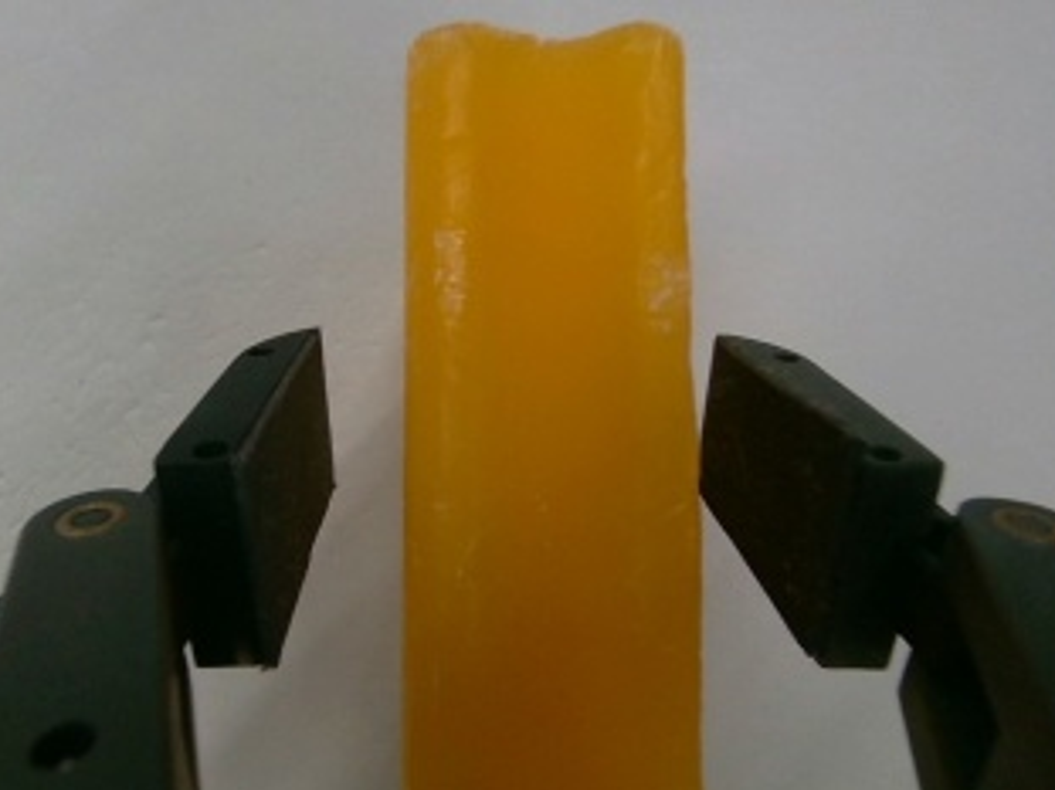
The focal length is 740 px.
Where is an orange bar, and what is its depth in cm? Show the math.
Pixel: (551, 550)
Endpoints: (408, 418), (693, 418)
Size in pixels = 693 − 408 = 285 px
Actual size ≈ 3.1 cm
Distance from the camera = focal length × actual size / size in pixels = 740 × 3.1 / 285 = 8.0 cm
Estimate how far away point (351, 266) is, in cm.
14.2
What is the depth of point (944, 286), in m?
0.14
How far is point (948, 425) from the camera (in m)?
0.14
